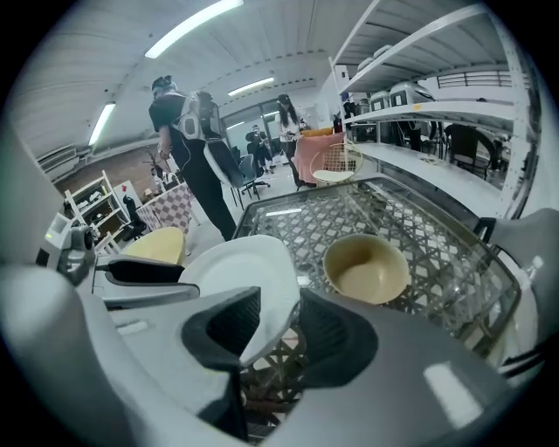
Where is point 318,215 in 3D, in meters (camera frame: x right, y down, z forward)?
(0.110, -0.020, 0.377)

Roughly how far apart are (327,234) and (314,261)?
84mm

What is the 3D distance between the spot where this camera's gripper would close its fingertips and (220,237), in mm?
1693

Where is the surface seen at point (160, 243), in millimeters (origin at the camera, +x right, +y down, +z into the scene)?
(-387, 68, 328)

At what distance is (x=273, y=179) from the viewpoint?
3.217 meters

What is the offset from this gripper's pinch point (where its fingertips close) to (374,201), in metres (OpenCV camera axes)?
(0.307, -0.120, 0.261)

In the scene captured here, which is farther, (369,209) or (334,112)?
(334,112)

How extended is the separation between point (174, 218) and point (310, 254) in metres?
1.598

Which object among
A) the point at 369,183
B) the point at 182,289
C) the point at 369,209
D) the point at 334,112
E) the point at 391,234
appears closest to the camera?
the point at 182,289

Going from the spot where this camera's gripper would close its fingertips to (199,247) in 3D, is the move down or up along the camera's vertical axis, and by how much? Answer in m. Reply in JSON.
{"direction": "down", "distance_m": 0.280}

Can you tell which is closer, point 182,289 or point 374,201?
point 182,289

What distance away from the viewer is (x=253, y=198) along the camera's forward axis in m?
2.413

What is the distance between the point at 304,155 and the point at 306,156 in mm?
23

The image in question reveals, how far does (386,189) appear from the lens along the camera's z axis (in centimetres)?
40.6

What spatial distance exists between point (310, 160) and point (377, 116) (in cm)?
82.2

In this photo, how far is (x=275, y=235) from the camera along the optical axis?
1.148 ft

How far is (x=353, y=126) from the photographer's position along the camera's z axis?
3.167 meters

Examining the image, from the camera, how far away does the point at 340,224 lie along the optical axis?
32.3 centimetres

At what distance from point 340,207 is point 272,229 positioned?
8.58 inches

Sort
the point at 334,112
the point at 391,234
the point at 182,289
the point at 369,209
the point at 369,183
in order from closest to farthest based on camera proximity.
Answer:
the point at 182,289, the point at 391,234, the point at 369,209, the point at 369,183, the point at 334,112

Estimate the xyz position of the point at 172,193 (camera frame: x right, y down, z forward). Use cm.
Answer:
(-122.8, -32.5, 121.1)

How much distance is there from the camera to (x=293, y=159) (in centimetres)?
170.7

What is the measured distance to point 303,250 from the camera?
287 mm

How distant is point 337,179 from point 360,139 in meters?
3.644

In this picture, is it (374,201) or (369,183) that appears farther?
(369,183)

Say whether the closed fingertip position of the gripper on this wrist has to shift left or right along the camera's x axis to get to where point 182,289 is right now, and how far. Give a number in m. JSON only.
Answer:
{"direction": "left", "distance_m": 0.084}

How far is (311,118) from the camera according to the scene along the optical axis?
3555mm
